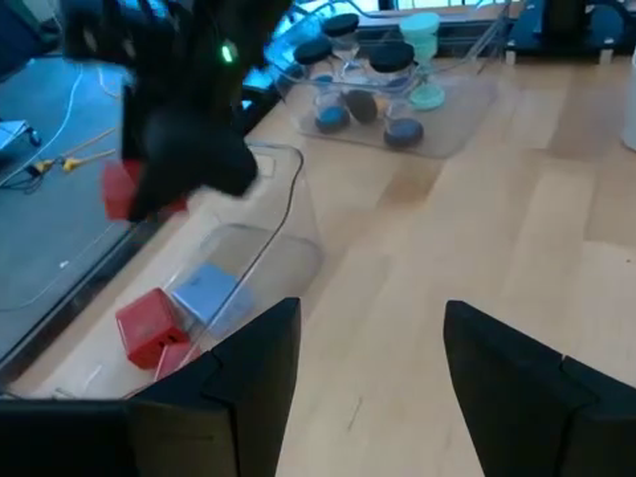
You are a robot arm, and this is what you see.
the lavender-blue cube at pixel (204, 292) side relative to gripper (left/right) - left
fingertip plane to the lavender-blue cube at pixel (204, 292) - 0.245 meters
